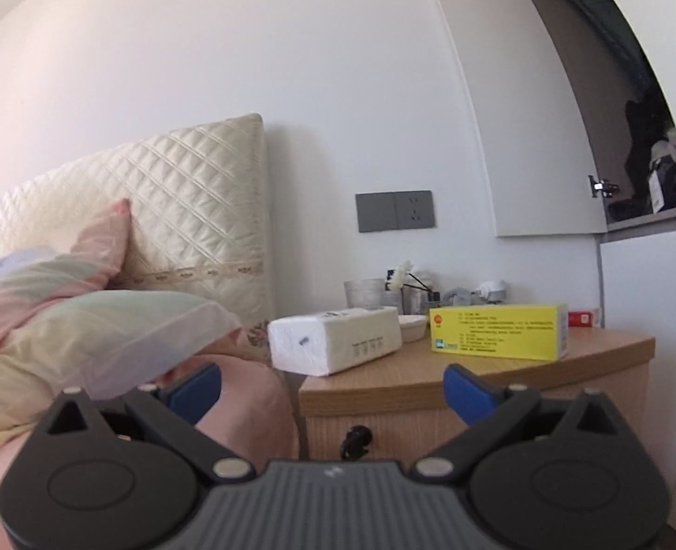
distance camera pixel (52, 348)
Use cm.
approx. 23.4 cm
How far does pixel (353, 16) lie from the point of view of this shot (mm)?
approx. 745 mm
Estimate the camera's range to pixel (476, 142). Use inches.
approx. 28.7 in
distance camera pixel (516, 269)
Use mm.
approx. 720 mm
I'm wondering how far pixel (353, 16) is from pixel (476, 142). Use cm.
approx. 48.0 cm
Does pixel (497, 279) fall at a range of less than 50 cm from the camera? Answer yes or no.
no
